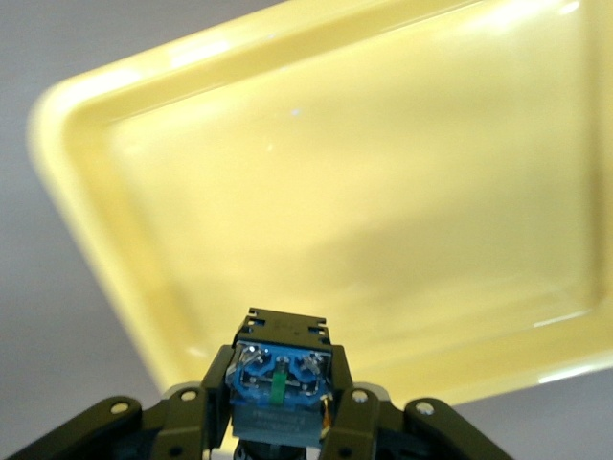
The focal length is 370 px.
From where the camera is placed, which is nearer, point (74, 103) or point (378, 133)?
point (74, 103)

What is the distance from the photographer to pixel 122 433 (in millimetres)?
102

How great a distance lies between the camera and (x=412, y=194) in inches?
9.23

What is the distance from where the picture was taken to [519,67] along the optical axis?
210 millimetres

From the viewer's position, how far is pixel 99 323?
0.265m

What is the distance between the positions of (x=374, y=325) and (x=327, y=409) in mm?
141

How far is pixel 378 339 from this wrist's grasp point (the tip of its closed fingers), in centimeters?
12.6

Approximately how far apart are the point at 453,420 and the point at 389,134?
6.41 inches

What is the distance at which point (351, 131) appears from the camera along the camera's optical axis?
8.73 inches

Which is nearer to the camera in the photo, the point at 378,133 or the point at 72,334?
the point at 378,133

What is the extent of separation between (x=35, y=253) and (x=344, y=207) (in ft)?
0.684

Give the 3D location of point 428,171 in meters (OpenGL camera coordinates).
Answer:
(0.074, 0.037, -0.230)

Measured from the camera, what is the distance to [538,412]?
0.964ft

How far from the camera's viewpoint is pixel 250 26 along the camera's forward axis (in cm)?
18.2

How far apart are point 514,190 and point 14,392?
392 millimetres

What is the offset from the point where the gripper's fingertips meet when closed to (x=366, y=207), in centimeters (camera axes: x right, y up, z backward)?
(4.7, 7.5, -7.4)

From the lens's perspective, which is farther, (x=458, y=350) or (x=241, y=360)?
(x=458, y=350)

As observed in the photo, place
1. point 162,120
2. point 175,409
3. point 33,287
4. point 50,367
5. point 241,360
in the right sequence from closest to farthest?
1. point 175,409
2. point 241,360
3. point 162,120
4. point 33,287
5. point 50,367

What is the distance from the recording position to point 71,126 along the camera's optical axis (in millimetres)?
195

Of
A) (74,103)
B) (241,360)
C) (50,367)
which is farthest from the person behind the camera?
(50,367)

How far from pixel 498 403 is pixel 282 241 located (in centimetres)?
21.7

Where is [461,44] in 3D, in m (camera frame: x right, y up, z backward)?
(0.085, 0.105, -0.206)

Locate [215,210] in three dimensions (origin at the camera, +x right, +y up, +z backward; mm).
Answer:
(-60, 13, -237)

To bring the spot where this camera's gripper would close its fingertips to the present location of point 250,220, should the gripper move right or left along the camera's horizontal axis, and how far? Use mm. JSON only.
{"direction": "left", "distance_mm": 27}

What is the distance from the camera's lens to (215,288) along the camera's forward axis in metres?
0.256

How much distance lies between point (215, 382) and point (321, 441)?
44 millimetres

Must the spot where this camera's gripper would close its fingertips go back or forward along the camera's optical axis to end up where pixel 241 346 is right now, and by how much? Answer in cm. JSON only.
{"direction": "back", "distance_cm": 3.0}
